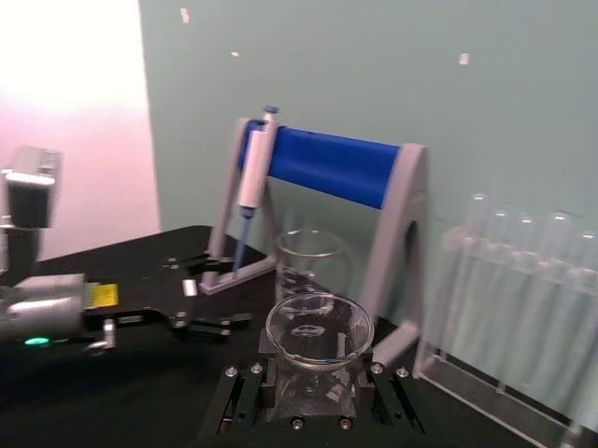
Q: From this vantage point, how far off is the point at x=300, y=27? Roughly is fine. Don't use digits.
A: Fifty-five centimetres.
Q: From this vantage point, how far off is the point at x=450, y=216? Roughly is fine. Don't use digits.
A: Forty-five centimetres.
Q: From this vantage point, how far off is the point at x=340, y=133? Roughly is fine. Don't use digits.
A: Fifty-four centimetres.
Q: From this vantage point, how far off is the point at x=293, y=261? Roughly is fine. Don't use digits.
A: Forty-eight centimetres.
